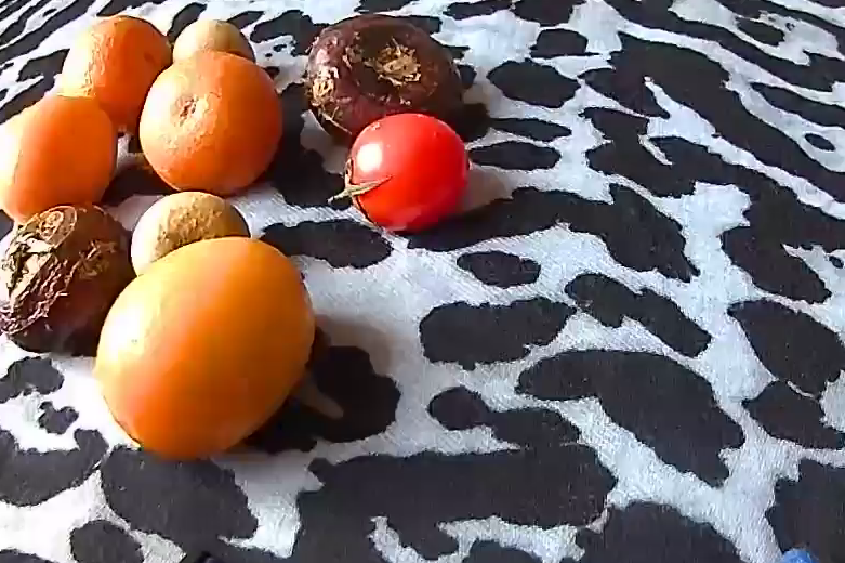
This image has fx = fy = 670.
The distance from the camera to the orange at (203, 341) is 10.5 cm.
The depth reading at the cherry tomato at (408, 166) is 14.1 cm.
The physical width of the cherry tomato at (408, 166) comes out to 2.7 cm.
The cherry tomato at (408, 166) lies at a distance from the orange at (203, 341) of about 6.2 cm.
